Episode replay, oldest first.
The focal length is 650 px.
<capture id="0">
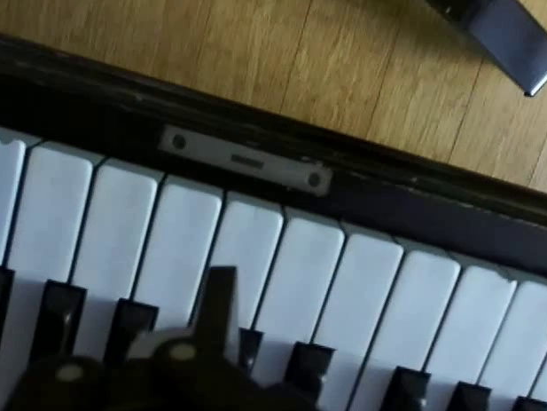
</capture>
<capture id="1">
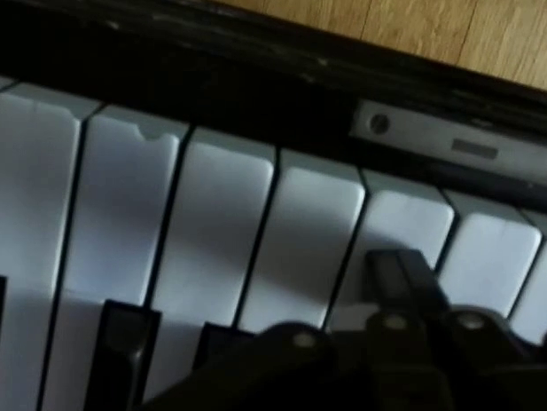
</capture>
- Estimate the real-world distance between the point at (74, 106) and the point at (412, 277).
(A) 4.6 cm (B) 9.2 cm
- (B) 9.2 cm
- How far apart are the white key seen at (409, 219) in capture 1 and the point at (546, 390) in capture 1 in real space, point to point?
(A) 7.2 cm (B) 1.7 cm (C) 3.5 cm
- (A) 7.2 cm
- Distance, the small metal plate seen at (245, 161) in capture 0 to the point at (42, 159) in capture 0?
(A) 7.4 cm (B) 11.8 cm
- (A) 7.4 cm
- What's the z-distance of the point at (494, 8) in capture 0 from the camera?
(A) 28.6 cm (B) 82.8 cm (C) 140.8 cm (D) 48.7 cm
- (B) 82.8 cm
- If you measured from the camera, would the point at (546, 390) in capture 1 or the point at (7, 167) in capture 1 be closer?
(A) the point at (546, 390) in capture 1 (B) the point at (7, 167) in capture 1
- (A) the point at (546, 390) in capture 1
